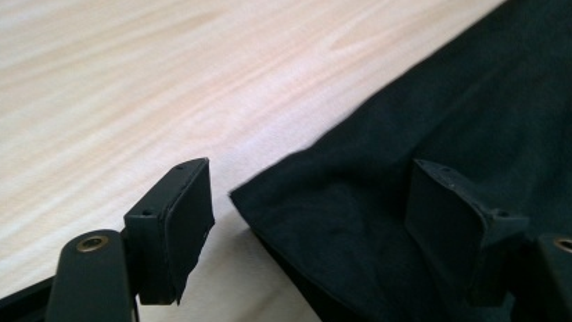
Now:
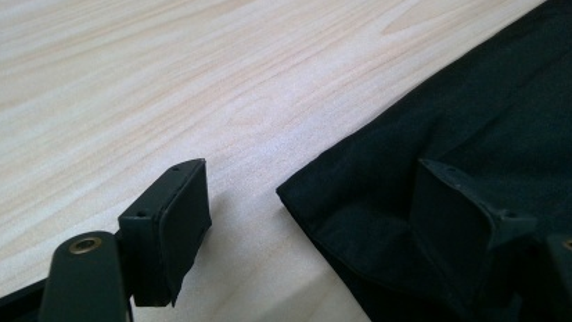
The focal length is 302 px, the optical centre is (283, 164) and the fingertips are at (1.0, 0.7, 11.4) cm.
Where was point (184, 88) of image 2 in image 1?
[146, 104]
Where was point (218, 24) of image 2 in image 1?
[179, 42]
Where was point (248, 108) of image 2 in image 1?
[206, 122]
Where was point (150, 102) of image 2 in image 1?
[113, 118]
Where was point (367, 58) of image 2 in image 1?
[316, 73]
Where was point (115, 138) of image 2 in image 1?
[80, 153]
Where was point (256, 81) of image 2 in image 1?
[214, 96]
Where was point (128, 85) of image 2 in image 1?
[92, 102]
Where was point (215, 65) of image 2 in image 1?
[175, 82]
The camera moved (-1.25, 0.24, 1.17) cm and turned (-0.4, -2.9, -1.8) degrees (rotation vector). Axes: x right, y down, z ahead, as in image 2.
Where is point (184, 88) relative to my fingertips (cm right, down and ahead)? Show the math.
Same point in image 1: (146, 104)
Lens distortion: small, but the parallax is too slight for a reliable depth
Depth ≈ 13.1 cm
Right of the camera = (x - centre x) * depth / focal length = (184 - 283) * 13.1 / 302 = -4.3 cm
Down from the camera = (y - centre y) * depth / focal length = (88 - 164) * 13.1 / 302 = -3.3 cm
Offset = (right, down, depth) - fingertips = (-4.3, -3.3, 13.1) - (1.0, 0.7, 11.4) = (-5.3, -4.0, 1.7) cm
If I closed now, would that point be between the fingertips? no
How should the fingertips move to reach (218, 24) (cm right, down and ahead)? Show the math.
Same point in image 1: (179, 42)
Lens distortion: small
Without the rotation = (179, 42) rotated by (0.4, 2.9, 1.8) degrees = (199, 39)
Shift in x = 199 - 218 = -19 px
Pixels from centre = 199 - 283 = -84 px
Depth = (focal length * move right - pixels from centre * move ahead) / shift = (302 * (-1.25) - (-84) * 1.17) / (-19) = (-377.5 - (-98.28)) / (-19) = -279.22 / (-19) = 14.7 cm
Right of the camera = (x - centre x) * depth / focal length = (218 - 283) * 14.7 / 302 = -3.2 cm
Down from the camera = (y - centre y) * depth / focal length = (24 - 164) * 14.7 / 302 = -6.8 cm
Offset = (right, down, depth) - fingertips = (-3.2, -6.8, 14.7) - (1.0, 0.7, 11.4) = (-4.2, -7.5, 3.3) cm
If I closed now, would that point be between the fingertips? no
